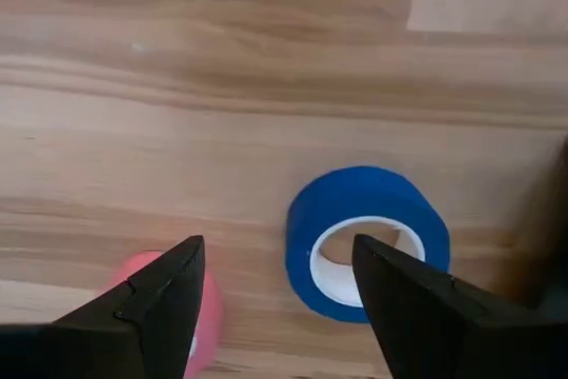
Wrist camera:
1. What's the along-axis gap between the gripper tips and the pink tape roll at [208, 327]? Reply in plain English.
0.042 meters or so.
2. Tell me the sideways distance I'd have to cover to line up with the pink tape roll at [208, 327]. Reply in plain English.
Best guess: 0.032 meters left.
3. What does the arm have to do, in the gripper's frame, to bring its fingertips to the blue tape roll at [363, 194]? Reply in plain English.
0.031 meters right, 0.010 meters up and 0.023 meters forward in the gripper frame.
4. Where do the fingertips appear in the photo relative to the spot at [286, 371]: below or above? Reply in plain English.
In the photo, the fingertips are above the spot at [286, 371].
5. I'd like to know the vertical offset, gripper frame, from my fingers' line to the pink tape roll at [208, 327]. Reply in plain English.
Nudge it 0.070 meters down.
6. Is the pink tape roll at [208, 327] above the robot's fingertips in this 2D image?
No.
